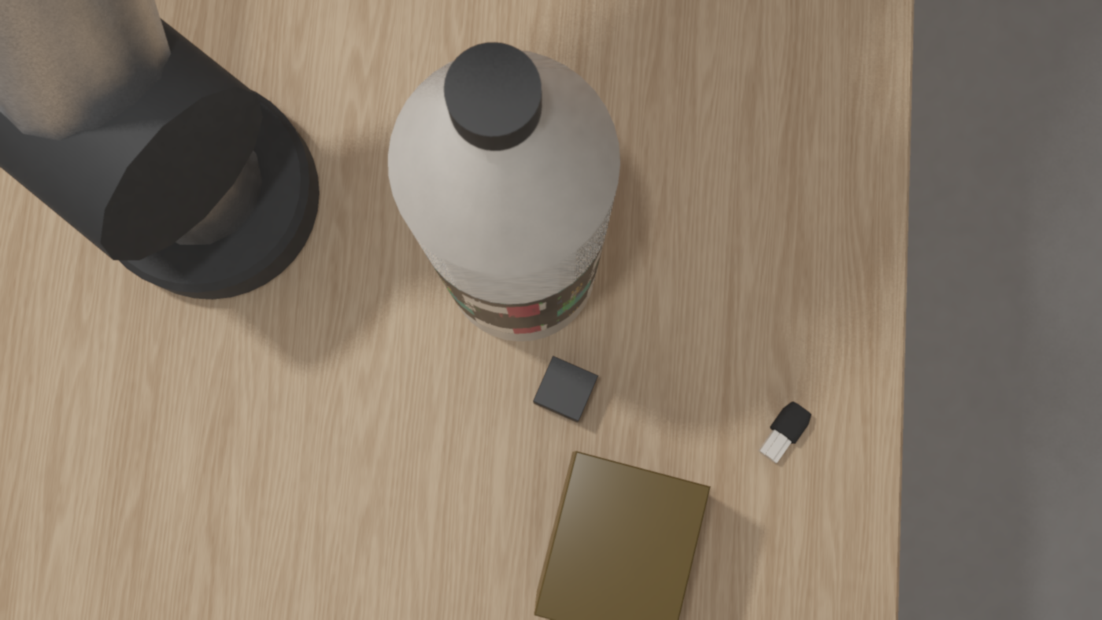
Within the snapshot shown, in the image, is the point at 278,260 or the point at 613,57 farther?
the point at 613,57

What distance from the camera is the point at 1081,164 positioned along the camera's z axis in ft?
4.38

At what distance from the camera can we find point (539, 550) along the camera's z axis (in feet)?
2.00

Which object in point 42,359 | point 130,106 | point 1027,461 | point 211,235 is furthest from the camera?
point 1027,461

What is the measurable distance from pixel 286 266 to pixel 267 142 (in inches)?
2.87

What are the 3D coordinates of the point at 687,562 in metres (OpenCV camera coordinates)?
(0.066, 0.123, 0.517)

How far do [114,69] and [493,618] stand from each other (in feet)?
1.18

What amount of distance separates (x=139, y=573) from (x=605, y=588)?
0.913 ft

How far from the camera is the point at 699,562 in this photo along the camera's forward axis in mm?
609

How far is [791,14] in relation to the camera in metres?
0.65

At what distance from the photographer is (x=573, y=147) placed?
368 mm

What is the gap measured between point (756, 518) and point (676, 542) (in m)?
0.11

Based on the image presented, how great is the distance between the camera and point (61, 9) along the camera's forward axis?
0.35m

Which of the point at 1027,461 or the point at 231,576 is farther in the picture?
the point at 1027,461

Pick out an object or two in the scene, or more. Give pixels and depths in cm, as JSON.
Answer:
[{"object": "plug", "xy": [785, 430], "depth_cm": 60.5}, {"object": "bottle", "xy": [508, 186], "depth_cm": 35.7}]

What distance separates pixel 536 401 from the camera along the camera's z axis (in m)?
0.59

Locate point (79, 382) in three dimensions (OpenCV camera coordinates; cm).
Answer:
(-27.6, 4.3, 62.4)

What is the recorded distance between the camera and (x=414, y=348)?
2.055 feet
